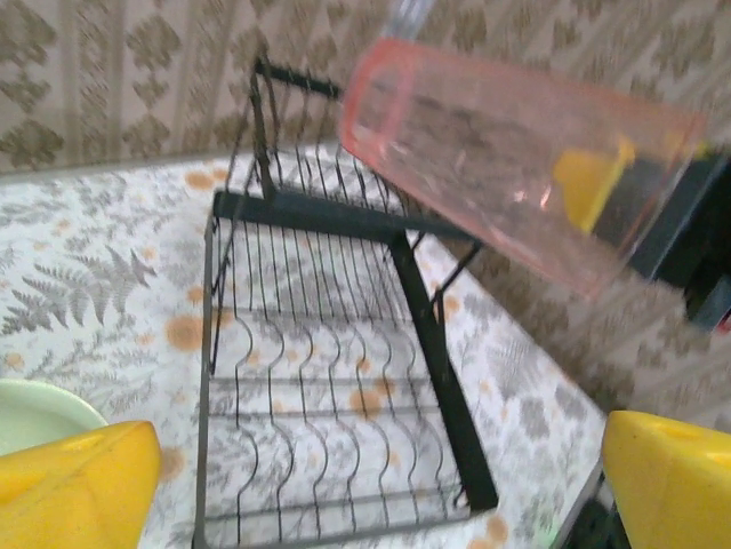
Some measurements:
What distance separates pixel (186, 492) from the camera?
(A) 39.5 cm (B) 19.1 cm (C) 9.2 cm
(A)
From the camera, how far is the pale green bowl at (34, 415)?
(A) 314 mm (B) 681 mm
(A)
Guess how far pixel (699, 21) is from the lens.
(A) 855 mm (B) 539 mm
(B)
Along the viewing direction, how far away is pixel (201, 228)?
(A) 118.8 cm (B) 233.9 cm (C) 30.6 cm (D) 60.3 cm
(D)
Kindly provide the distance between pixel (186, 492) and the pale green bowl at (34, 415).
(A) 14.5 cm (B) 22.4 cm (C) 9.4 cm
(A)
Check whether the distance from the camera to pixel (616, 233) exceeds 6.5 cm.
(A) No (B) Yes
(B)
